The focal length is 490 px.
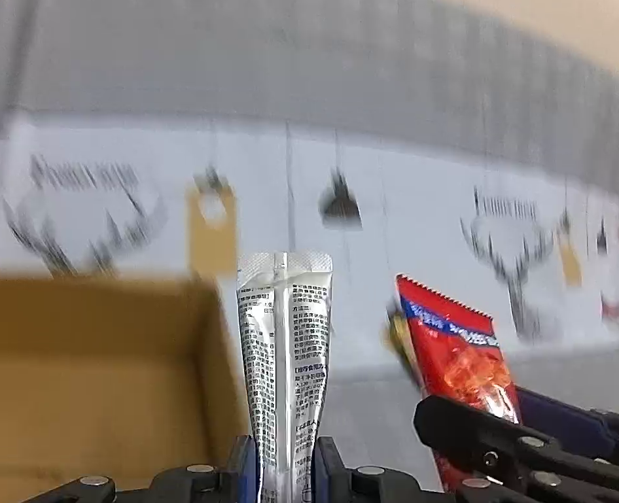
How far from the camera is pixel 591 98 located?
797 mm

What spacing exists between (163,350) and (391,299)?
304 millimetres

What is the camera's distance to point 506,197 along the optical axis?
736 millimetres

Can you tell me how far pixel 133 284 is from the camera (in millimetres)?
407

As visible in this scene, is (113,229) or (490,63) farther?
(490,63)

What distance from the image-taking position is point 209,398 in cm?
40.2

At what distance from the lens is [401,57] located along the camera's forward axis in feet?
2.200

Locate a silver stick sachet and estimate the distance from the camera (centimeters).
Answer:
(284, 343), 16.6 centimeters

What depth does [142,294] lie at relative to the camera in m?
0.414

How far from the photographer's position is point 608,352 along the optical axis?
70.2 centimetres

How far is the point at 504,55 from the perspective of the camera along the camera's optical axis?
72.7 centimetres

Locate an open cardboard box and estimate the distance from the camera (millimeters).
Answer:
[38,377], 396 millimeters

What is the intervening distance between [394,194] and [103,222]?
0.378m

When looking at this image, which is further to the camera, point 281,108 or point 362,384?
point 281,108

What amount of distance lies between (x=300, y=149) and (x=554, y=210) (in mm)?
464

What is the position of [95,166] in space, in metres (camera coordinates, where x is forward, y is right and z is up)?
(0.519, -0.242, 0.105)

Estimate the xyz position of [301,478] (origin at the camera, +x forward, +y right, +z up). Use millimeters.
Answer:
(133, -2, -67)

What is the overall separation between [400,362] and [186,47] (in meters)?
0.475

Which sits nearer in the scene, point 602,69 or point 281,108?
point 281,108
